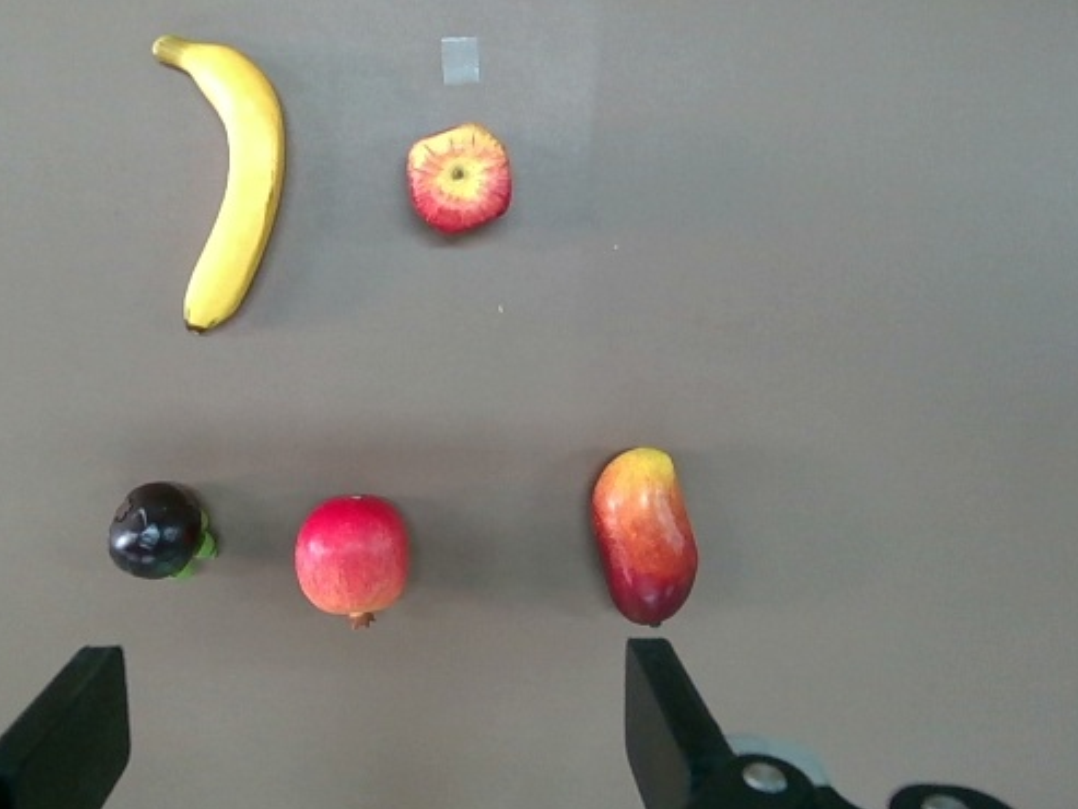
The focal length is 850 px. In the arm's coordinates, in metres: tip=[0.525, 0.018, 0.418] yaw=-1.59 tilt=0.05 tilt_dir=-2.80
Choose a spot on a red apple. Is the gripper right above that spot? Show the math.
Red apple: pixel (460, 178)
Going straight down, the gripper lands at: (410, 351)
Offset right in the picture ≈ 0.034 m
Offset up in the picture ≈ 0.113 m
Picture right, in the arm's axes = (cos(yaw), sin(yaw)) = (cos(-1.59), sin(-1.59)) = (-0.019, -1.000)
Picture up, in the arm's axes = (-sin(yaw), cos(yaw)) = (1.000, -0.019)
Move = offset right × picture right + offset up × picture up = 0.034 × (-0.019, -1.000) + 0.113 × (1.000, -0.019) = (0.112, -0.036) m
New position = tip + move = (0.525, 0.018) + (0.112, -0.036) = (0.637, -0.018) m
Distance to move = √(0.112² + (-0.036)²) = 0.118 m
Lined up (within 0.02 m)? 0.118 ≥ 0.02, so no
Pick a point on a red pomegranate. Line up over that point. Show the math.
Red pomegranate: pixel (353, 556)
Going straight down, the gripper lands at: (410, 351)
Offset right in the picture ≈ -0.038 m
Offset up in the picture ≈ -0.121 m
Picture right, in the arm's axes = (cos(yaw), sin(yaw)) = (cos(-1.59), sin(-1.59)) = (-0.019, -1.000)
Picture up, in the arm's axes = (-sin(yaw), cos(yaw)) = (1.000, -0.019)
Move = offset right × picture right + offset up × picture up = -0.038 × (-0.019, -1.000) + (-0.121) × (1.000, -0.019) = (-0.120, 0.040) m
New position = tip + move = (0.525, 0.018) + (-0.120, 0.040) = (0.405, 0.058) m
Distance to move = √((-0.120)² + 0.040²) = 0.126 m
Already lined up (within 0.02 m)? 0.126 ≥ 0.02, so no
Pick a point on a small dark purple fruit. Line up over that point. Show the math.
Small dark purple fruit: pixel (158, 530)
Going straight down, the gripper lands at: (410, 351)
Offset right in the picture ≈ -0.164 m
Offset up in the picture ≈ -0.105 m
Picture right, in the arm's axes = (cos(yaw), sin(yaw)) = (cos(-1.59), sin(-1.59)) = (-0.019, -1.000)
Picture up, in the arm's axes = (-sin(yaw), cos(yaw)) = (1.000, -0.019)
Move = offset right × picture right + offset up × picture up = -0.164 × (-0.019, -1.000) + (-0.105) × (1.000, -0.019) = (-0.102, 0.166) m
New position = tip + move = (0.525, 0.018) + (-0.102, 0.166) = (0.423, 0.184) m
Distance to move = √((-0.102)² + 0.166²) = 0.195 m
Already lined up (within 0.02 m)? 0.195 ≥ 0.02, so no
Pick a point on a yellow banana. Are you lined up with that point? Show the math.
Yellow banana: pixel (239, 178)
Going straight down, the gripper lands at: (410, 351)
Offset right in the picture ≈ -0.105 m
Offset up in the picture ≈ 0.117 m
Picture right, in the arm's axes = (cos(yaw), sin(yaw)) = (cos(-1.59), sin(-1.59)) = (-0.019, -1.000)
Picture up, in the arm's axes = (-sin(yaw), cos(yaw)) = (1.000, -0.019)
Move = offset right × picture right + offset up × picture up = -0.105 × (-0.019, -1.000) + 0.117 × (1.000, -0.019) = (0.119, 0.103) m
New position = tip + move = (0.525, 0.018) + (0.119, 0.103) = (0.644, 0.121) m
Distance to move = √(0.119² + 0.103²) = 0.157 m
Lined up (within 0.02 m)? 0.157 ≥ 0.02, so no
